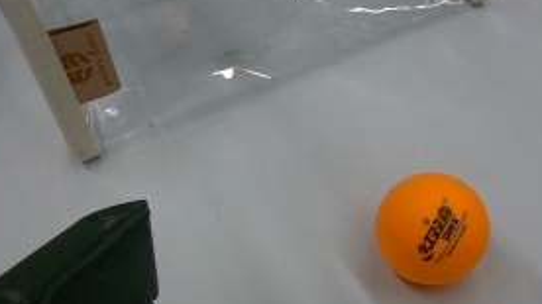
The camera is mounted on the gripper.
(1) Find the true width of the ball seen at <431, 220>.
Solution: 3.7 cm
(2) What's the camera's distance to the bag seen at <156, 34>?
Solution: 24.4 cm
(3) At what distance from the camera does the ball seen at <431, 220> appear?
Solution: 13.5 cm
